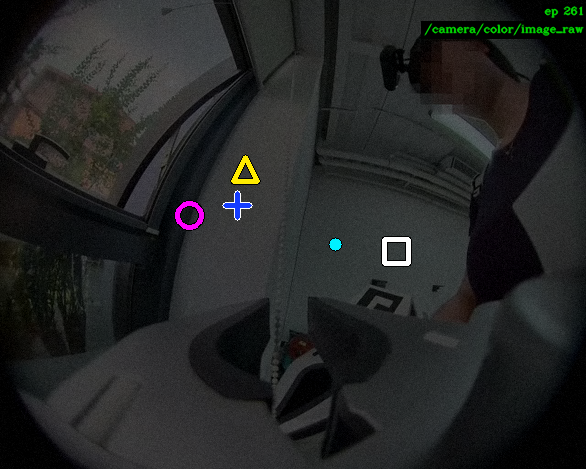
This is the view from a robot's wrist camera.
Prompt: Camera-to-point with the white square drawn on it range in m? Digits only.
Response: 1.63

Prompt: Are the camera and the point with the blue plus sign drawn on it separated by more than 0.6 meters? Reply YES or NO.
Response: NO

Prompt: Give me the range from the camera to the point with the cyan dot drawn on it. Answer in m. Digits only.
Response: 1.69

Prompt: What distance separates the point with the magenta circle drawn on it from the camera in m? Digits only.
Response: 0.29

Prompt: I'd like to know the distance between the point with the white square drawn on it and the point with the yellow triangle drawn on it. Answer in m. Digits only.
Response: 2.12

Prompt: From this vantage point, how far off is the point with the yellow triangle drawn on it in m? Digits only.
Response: 0.31

